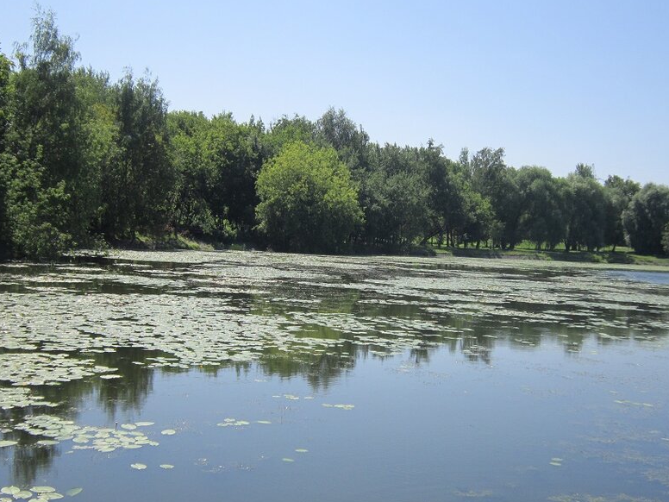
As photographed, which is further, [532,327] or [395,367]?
[532,327]

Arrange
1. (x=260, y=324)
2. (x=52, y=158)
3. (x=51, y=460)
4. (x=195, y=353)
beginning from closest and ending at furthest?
(x=51, y=460)
(x=195, y=353)
(x=260, y=324)
(x=52, y=158)

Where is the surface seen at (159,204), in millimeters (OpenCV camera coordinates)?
(-13536, -3575, 52850)

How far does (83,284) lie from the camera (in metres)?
21.9

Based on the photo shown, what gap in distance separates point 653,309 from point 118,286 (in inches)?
752

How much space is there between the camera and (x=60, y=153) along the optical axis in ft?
111

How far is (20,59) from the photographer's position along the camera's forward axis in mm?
35707

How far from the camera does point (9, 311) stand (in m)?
14.7

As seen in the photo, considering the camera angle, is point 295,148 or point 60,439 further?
point 295,148

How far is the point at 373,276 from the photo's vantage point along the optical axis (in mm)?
35118

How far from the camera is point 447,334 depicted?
1605cm

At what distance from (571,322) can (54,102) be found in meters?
27.6

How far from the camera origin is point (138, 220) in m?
51.1

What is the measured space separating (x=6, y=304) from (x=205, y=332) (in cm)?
537

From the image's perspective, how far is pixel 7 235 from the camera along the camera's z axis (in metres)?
28.6

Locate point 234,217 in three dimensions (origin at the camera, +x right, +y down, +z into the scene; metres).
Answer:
(-9.70, -3.23, 66.54)

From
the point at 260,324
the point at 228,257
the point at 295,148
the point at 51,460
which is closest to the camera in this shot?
the point at 51,460

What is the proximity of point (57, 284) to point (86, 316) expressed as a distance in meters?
6.98

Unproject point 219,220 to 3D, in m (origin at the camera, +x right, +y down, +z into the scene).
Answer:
(-10.98, -2.92, 65.13)

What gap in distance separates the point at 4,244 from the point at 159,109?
2399cm

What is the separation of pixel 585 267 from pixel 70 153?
47.5 meters

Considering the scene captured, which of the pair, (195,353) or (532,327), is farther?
(532,327)

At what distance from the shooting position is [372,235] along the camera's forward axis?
72257mm
